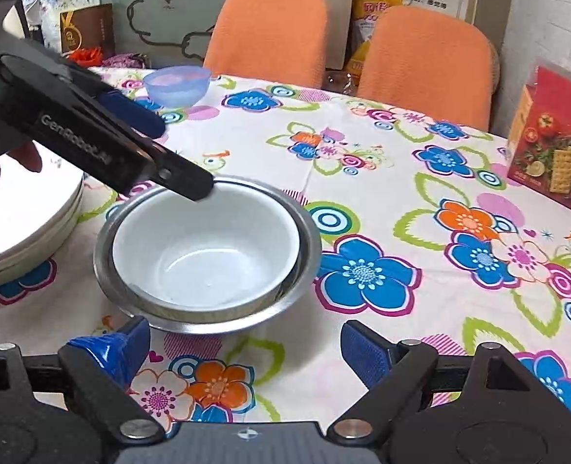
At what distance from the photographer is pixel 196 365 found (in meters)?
0.206

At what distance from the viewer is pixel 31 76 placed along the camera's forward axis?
0.369 ft

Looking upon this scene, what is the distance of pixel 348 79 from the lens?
3.820 ft

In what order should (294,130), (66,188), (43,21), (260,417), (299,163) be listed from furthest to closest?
(43,21), (294,130), (299,163), (66,188), (260,417)

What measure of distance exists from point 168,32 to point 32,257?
1.678 metres

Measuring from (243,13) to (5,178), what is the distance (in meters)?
0.860

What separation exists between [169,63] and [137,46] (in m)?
0.220

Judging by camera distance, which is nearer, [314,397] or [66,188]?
[314,397]

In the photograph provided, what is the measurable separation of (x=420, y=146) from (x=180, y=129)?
31.2 cm

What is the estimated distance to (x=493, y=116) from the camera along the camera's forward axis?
116.1 cm

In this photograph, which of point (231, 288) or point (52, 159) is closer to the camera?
point (231, 288)

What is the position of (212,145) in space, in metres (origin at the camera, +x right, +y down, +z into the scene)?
(-0.083, -0.101, 0.410)

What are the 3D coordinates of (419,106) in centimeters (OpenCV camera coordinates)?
(36.7, -33.6, 90.0)

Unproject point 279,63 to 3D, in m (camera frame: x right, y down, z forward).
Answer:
(-0.009, -0.462, 0.931)

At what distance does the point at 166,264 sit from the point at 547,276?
343 millimetres

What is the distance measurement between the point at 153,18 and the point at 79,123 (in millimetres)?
1791

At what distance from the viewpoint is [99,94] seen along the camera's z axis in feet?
0.675

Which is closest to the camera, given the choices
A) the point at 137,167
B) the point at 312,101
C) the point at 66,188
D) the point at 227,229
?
the point at 137,167

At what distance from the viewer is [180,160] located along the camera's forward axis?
17.6 cm

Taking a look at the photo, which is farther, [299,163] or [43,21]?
[43,21]

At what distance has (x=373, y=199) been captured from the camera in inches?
13.80

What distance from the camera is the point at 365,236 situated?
0.309 metres

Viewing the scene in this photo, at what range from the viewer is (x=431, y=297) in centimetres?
26.1
